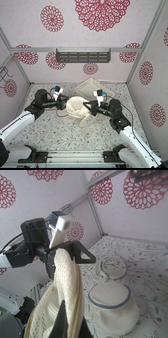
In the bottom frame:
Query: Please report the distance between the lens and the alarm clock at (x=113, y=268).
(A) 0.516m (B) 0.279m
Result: A
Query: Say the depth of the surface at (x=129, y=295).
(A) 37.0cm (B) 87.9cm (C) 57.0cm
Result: A
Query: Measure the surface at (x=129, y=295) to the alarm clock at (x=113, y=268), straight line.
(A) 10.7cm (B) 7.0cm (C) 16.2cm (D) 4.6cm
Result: C
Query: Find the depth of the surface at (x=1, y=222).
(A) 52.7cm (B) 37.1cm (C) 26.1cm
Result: A
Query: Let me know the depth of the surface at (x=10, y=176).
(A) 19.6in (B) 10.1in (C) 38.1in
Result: A
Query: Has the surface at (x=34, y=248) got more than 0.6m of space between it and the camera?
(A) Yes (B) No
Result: B
